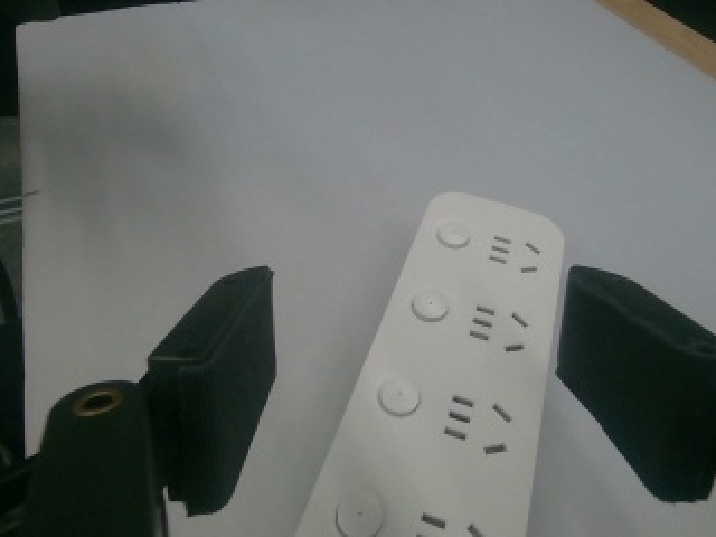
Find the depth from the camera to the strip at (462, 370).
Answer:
0.185 m
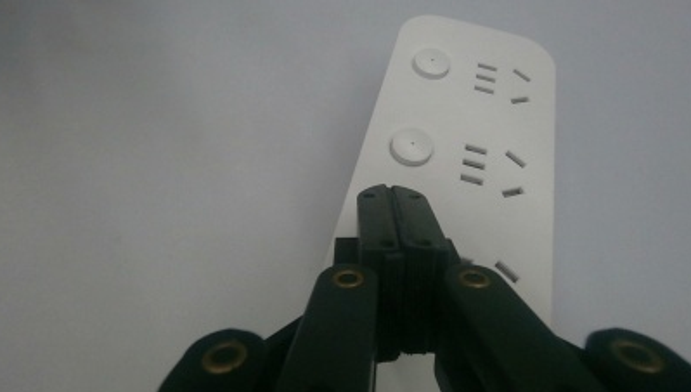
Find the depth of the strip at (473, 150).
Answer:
0.135 m
